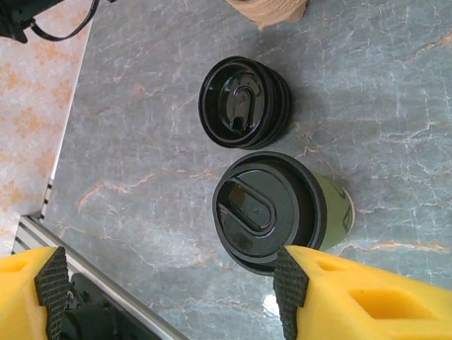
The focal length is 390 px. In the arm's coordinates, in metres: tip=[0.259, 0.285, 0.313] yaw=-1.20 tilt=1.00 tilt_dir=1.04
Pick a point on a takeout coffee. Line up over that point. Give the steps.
Takeout coffee: pixel (273, 209)
Where the gripper would land: (434, 236)
Error right in the image ~ -0.070 m
Error up in the image ~ 0.020 m
Image right, in the arm's axes = (cos(yaw), sin(yaw)) = (cos(-1.20), sin(-1.20)) = (0.362, -0.932)
Image up, in the arm's axes = (-sin(yaw), cos(yaw)) = (0.932, 0.362)
Move = error right * image right + error up * image up = -0.070 * (0.362, -0.932) + 0.020 * (0.932, 0.362) = (-0.007, 0.072) m
New position = tip + move = (0.259, 0.285) + (-0.007, 0.072) = (0.252, 0.357) m
Distance to move = sqrt((-0.007)**2 + 0.072**2) = 0.072 m
Lined up to begin with (within 0.02 m)? 0.072 >= 0.02, so no
